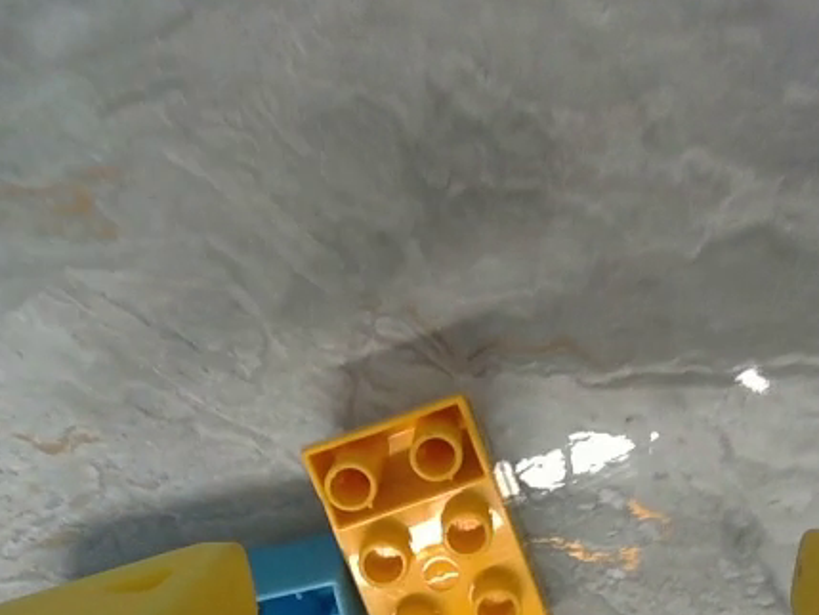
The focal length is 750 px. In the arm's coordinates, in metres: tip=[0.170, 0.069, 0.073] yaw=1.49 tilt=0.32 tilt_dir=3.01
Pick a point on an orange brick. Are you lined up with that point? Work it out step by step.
Orange brick: at (438, 566)
Going straight down, the gripper lands at: (515, 422)
Error right in the picture: about -0.015 m
Error up in the picture: about -0.020 m
Picture right, in the arm's axes = (cos(yaw), sin(yaw)) = (cos(1.49), sin(1.49)) = (0.081, 0.997)
Picture up, in the arm's axes = (-sin(yaw), cos(yaw)) = (-0.997, 0.081)
Move = error right * picture right + error up * picture up = -0.015 * (0.081, 0.997) + (-0.020) * (-0.997, 0.081) = (0.019, -0.017) m
Goal = tip + move = (0.170, 0.069) + (0.019, -0.017) = (0.189, 0.052) m
Distance to move = sqrt(0.019^2 + (-0.017)^2) = 0.025 m
Lined up (within 0.02 m)? 0.025 >= 0.02, so no
